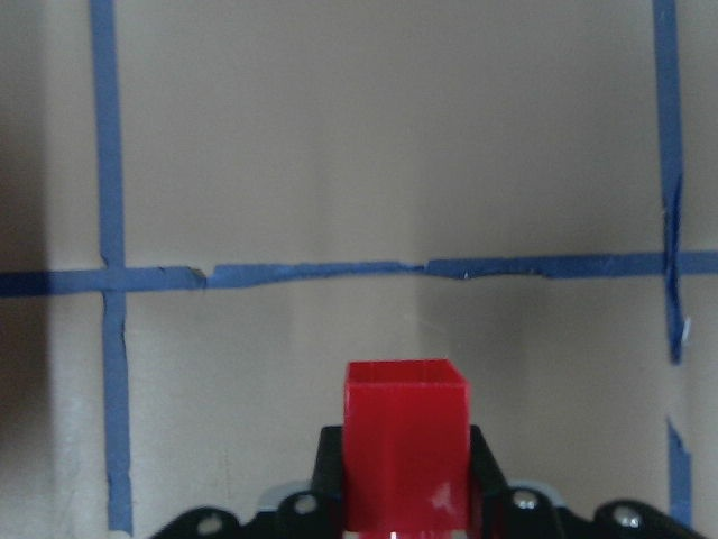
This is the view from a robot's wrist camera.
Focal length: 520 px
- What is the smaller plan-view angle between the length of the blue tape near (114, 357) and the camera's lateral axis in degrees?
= 89
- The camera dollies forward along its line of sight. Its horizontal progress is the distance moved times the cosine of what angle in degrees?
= 89
